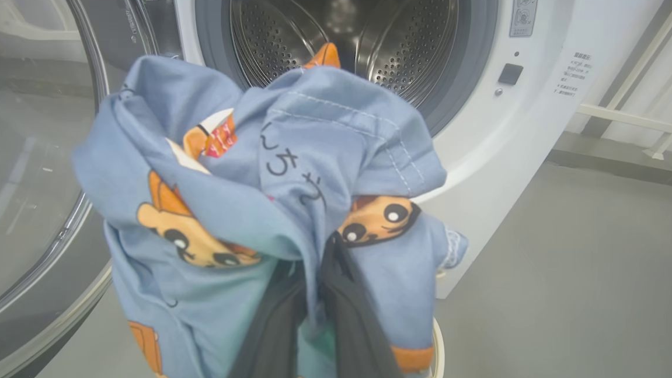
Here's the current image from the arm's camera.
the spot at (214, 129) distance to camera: 10.3 centimetres
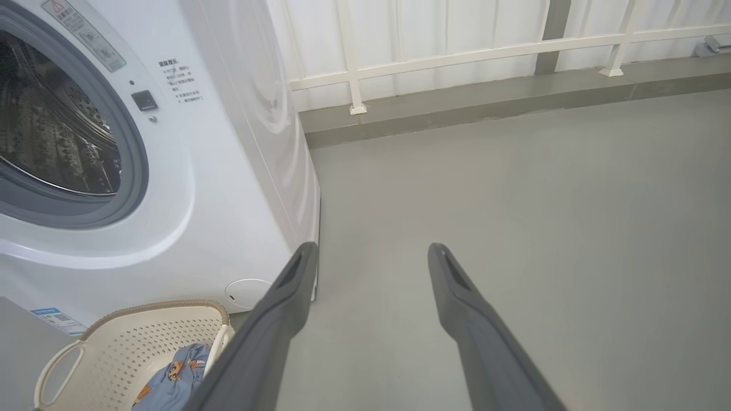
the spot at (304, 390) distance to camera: 50.9 centimetres
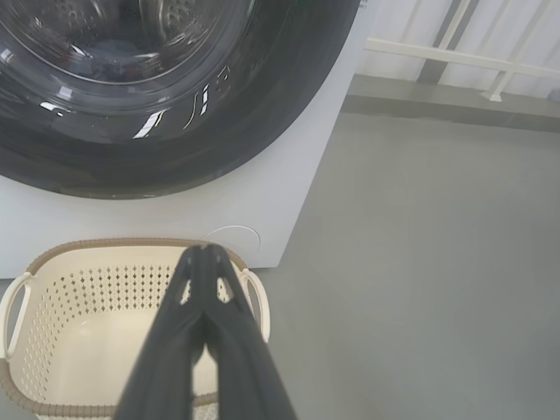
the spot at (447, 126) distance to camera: 157.3 centimetres
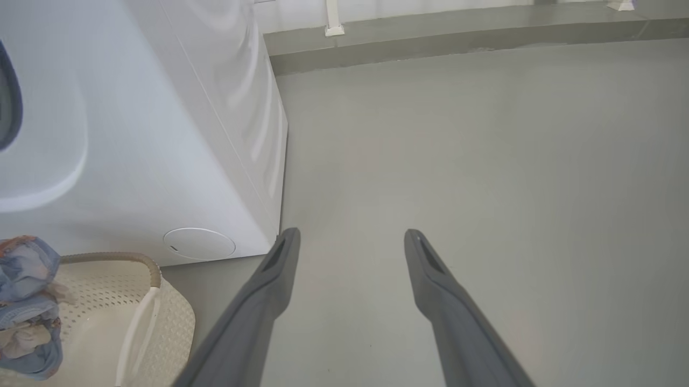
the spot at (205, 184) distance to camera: 34.0 centimetres
